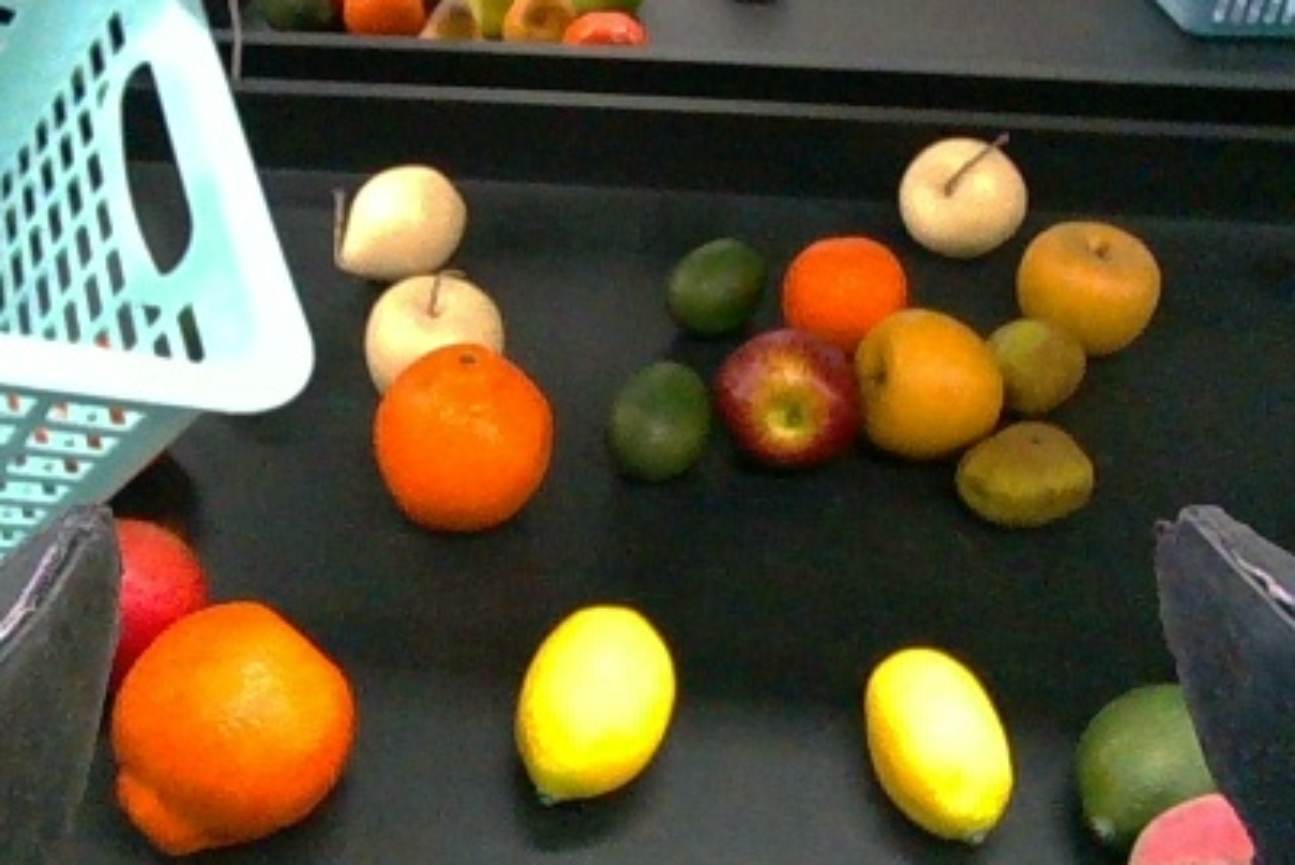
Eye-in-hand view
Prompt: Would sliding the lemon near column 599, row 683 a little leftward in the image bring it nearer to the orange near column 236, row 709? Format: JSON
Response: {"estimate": "yes"}

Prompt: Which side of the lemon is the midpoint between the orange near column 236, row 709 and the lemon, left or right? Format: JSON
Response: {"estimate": "left"}

